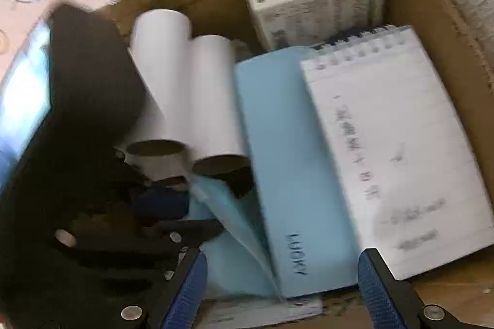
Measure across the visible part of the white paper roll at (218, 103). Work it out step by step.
Actual span: about 2.8 cm
Edge pixels: (191, 107), (236, 101)
Span in the image = sqrt((236 - 191)^2 + (107 - 101)^2) = 45 px
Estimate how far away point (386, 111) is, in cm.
15.8
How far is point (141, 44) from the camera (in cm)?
16.4
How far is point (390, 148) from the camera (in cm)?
15.4
